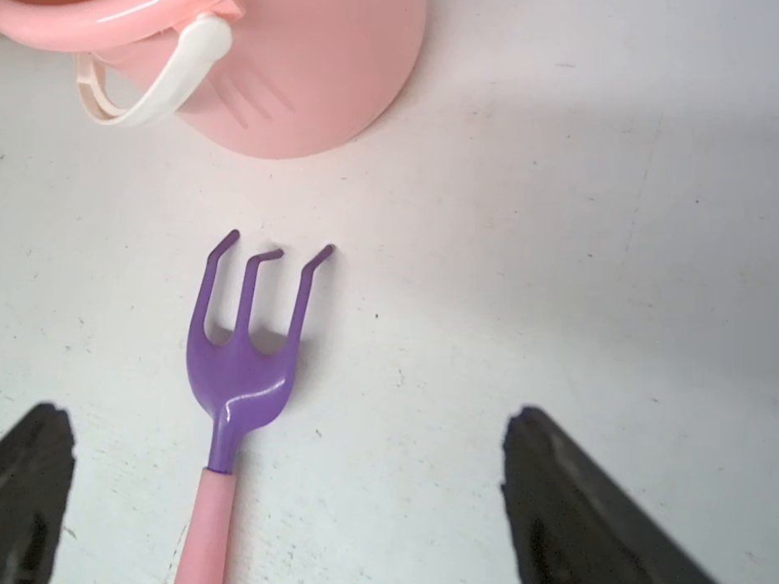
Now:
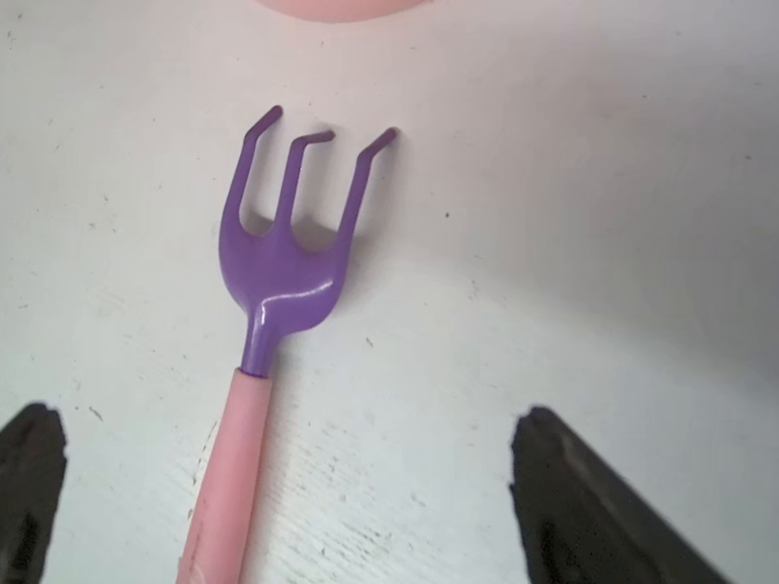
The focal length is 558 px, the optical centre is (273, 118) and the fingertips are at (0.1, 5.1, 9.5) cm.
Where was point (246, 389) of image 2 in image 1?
[213, 485]
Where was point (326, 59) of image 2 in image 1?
[273, 189]
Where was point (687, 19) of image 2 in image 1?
[540, 152]
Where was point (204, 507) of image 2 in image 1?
out of view
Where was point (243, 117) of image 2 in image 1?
[206, 241]
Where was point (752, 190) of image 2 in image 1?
[595, 281]
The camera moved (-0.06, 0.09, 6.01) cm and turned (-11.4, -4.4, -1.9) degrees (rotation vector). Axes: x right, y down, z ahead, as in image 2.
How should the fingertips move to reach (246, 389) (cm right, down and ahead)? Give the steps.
In image 1: (213, 485)
Lens distortion: small, but non-square pixels can throw off triangulation
Estimated depth ≈ 23.4 cm
Right of the camera ≈ -1.2 cm
Down from the camera ≈ 10.6 cm
From the fingertips = (right, down, depth) - fingertips = (-1.2, 10.6, 23.4) - (0.1, 5.1, 9.5) = (-1.3, 5.5, 13.9) cm
Between the fingers? no
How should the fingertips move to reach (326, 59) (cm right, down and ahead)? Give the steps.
In image 1: (273, 189)
Lens distortion: small, but non-square pixels can throw off triangulation
Estimated depth ≈ 28.5 cm
Right of the camera ≈ 2.7 cm
Down from the camera ≈ -2.8 cm
From the fingertips = (right, down, depth) - fingertips = (2.7, -2.8, 28.5) - (0.1, 5.1, 9.5) = (2.6, -7.9, 19.0) cm
Between the fingers? no
